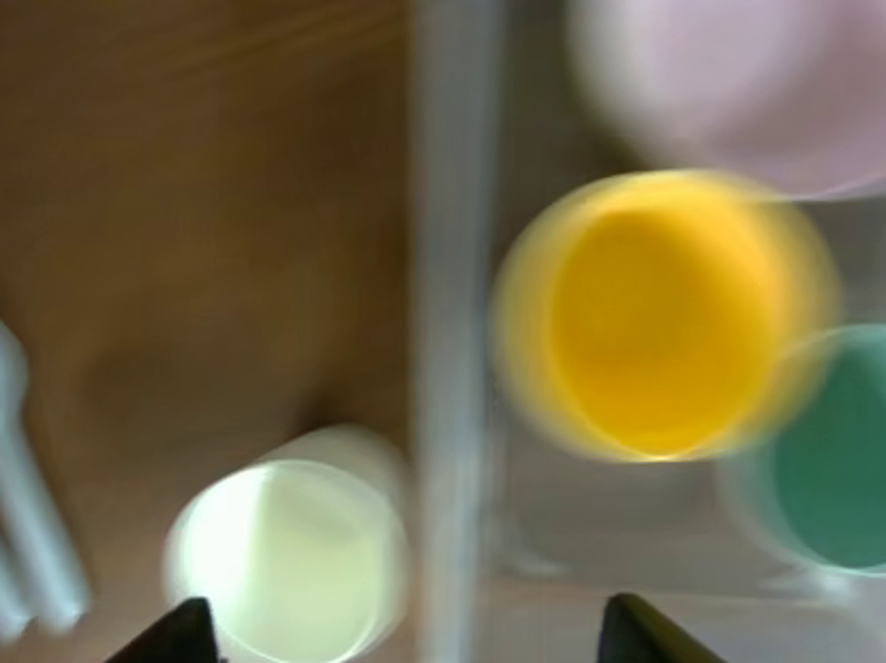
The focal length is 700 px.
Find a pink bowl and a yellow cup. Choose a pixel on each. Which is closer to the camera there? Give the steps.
Pink bowl: at (839, 97), depth ≈ 22.4 cm
Yellow cup: at (664, 285), depth ≈ 19.5 cm
Comparison: 19.5 < 22.4
Closer: yellow cup
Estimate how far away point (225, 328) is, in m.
0.309
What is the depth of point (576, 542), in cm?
30.8
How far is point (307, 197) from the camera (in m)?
0.292
